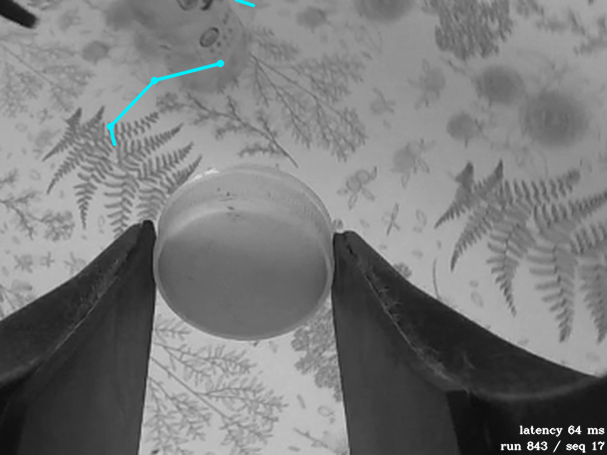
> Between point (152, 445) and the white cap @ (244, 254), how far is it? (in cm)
31.5 cm.
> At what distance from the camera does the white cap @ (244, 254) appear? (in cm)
13.8 cm.
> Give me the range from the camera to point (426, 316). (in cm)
9.6 cm.
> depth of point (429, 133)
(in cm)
44.5 cm.
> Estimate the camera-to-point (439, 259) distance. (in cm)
42.0 cm.
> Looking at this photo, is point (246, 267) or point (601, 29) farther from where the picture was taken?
Point (601, 29).
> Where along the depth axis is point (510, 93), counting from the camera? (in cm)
44.4 cm.
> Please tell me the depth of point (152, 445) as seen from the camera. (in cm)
41.4 cm.
